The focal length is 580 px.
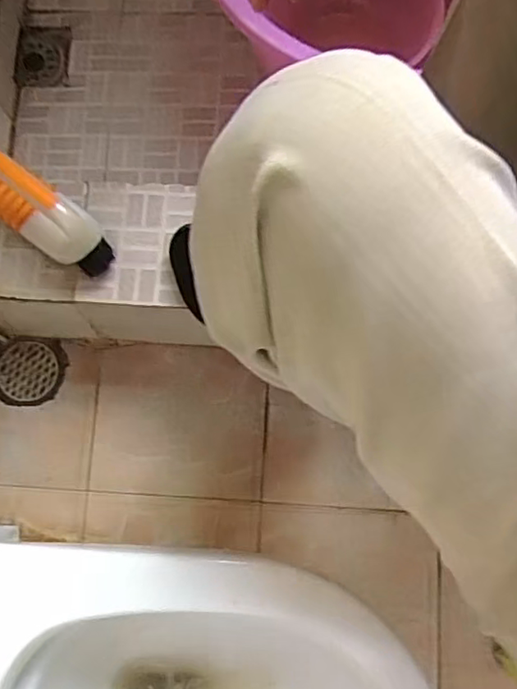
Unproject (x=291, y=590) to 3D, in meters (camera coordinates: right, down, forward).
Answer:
(0.026, 0.193, 0.441)

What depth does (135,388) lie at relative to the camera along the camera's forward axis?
83.5 centimetres

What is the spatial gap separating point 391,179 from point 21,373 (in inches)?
28.68

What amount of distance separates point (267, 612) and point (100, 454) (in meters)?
0.446

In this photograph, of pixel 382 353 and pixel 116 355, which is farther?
pixel 116 355

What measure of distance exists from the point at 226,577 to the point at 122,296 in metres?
0.379

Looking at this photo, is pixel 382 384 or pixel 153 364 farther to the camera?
pixel 153 364

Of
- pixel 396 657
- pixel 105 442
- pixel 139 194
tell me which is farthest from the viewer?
pixel 105 442

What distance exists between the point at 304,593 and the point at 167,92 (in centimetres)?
67.7

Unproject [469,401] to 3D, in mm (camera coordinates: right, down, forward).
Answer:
(95, 26, 262)

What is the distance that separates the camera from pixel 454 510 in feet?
0.990

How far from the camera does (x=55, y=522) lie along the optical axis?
77.6cm

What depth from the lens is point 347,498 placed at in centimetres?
79.4

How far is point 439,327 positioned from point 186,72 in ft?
2.329

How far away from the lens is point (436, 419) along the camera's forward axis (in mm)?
268

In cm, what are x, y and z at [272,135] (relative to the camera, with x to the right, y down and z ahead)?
(0.6, -8.4, 24.7)

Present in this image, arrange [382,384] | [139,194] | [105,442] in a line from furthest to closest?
[105,442], [139,194], [382,384]

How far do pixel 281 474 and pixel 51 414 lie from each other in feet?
1.118

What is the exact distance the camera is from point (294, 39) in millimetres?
626

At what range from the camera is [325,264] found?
0.797 feet

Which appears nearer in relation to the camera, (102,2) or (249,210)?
(249,210)

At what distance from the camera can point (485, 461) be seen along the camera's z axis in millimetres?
276

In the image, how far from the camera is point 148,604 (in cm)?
42.4
